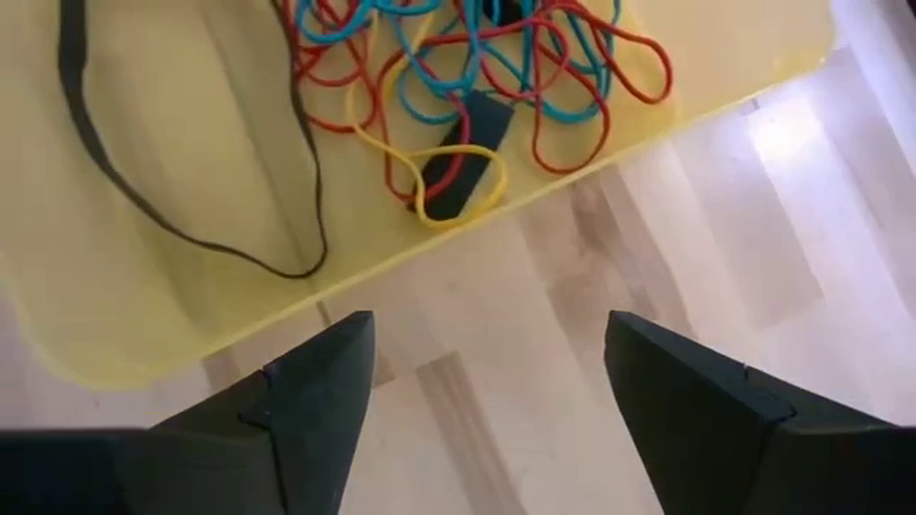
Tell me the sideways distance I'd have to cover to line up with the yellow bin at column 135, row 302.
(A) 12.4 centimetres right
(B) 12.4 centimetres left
B
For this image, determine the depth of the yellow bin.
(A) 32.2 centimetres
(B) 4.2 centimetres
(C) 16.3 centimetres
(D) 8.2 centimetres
C
